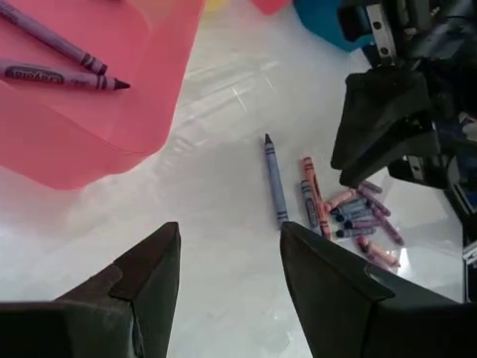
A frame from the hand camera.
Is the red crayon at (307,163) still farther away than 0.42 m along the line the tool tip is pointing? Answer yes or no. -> no
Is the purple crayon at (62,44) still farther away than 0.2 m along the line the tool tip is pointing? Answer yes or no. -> no
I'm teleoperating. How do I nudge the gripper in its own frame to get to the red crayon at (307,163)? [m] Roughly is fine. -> 0.09 m to the right / 0.03 m down / 0.19 m forward
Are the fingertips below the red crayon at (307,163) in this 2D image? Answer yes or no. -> yes
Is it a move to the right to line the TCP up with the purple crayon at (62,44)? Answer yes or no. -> no
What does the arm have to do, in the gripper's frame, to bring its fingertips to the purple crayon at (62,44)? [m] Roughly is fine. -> 0.10 m to the left / 0.07 m up / 0.12 m forward
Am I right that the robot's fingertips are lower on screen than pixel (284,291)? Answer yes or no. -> no
